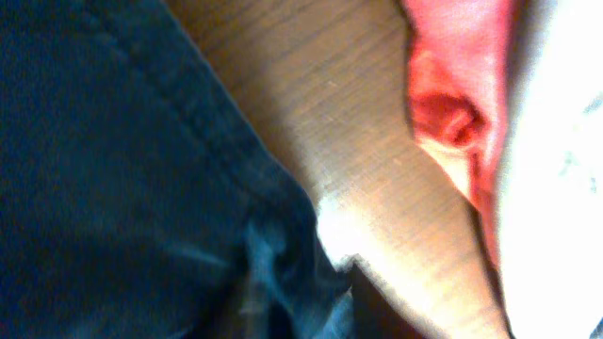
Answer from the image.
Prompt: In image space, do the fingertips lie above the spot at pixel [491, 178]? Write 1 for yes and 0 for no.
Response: 0

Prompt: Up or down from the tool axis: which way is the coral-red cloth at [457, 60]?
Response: up

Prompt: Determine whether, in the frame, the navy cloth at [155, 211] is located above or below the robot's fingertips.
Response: above

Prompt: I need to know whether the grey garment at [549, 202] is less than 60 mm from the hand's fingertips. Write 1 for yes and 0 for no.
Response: 0

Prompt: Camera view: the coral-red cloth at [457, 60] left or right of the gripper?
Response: right

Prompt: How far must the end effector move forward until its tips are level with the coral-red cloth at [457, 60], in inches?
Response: 0.4 in

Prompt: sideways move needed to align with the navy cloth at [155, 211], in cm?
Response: left by 3.9 cm

